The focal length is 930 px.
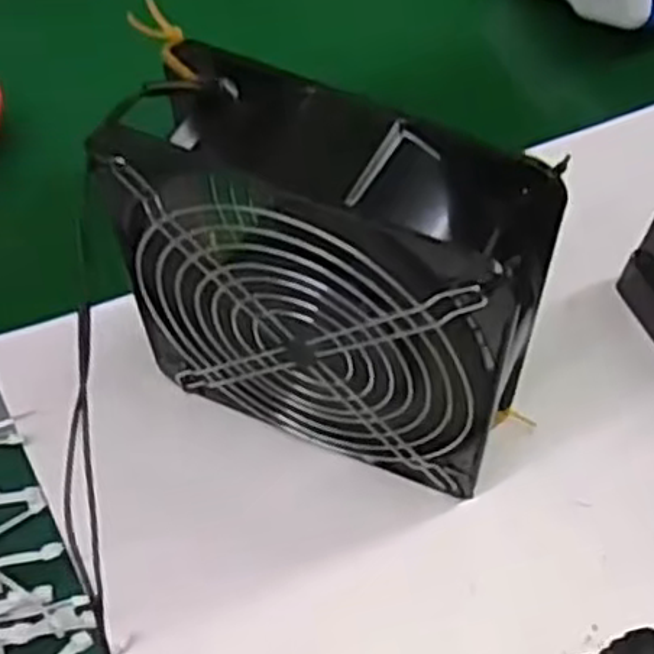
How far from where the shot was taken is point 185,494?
405 mm

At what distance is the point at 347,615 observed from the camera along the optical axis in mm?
373

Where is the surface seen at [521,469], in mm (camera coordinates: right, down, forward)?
(87, 64, 404)

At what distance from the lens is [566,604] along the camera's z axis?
1.188ft

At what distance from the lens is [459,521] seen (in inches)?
15.32

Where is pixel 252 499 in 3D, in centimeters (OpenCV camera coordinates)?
(-3.2, 7.7, 40.8)

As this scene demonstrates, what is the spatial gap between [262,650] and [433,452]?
0.104 meters

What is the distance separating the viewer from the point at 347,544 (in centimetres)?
39.2

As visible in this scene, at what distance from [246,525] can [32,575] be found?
8.5 centimetres

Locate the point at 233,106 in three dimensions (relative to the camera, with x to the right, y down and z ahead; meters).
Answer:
(-0.031, -0.076, 0.338)

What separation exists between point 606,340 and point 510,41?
0.641 metres

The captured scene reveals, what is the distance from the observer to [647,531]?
379mm

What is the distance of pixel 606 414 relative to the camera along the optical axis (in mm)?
421

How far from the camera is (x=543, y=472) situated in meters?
0.401

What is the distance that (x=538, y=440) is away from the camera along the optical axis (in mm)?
411

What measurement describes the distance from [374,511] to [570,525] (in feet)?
0.282

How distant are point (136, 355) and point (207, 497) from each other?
0.069 metres
